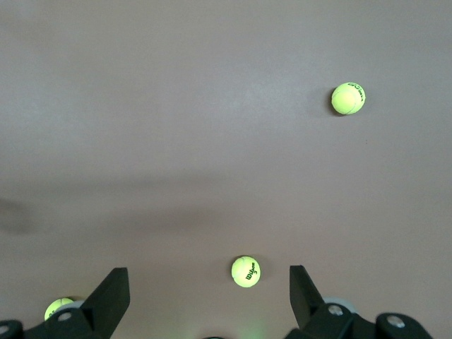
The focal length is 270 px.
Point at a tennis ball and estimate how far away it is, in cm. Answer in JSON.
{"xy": [349, 95], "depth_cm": 56.1}
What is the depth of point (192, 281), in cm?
68.7
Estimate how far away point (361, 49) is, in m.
0.603
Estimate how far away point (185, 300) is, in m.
0.695
